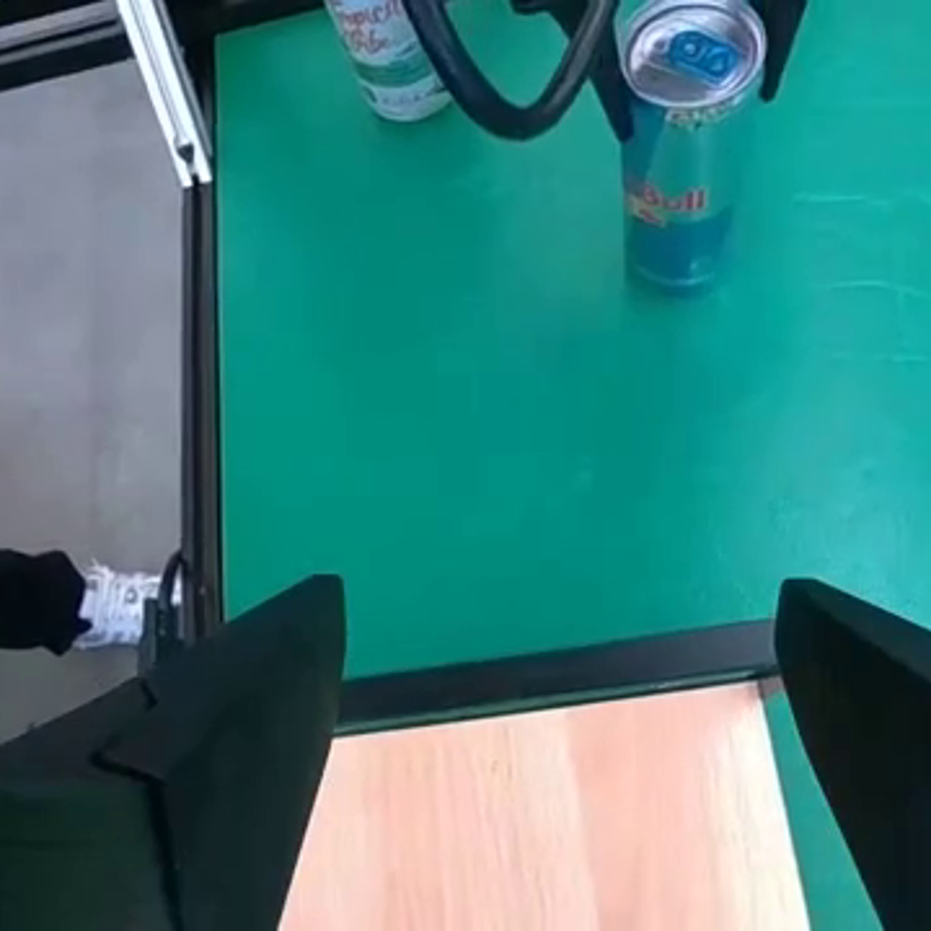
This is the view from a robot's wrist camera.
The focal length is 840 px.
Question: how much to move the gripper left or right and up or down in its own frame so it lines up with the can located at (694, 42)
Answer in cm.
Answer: right by 6.5 / up by 9.5

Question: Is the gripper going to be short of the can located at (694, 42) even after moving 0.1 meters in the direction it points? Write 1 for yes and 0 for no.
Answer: 1

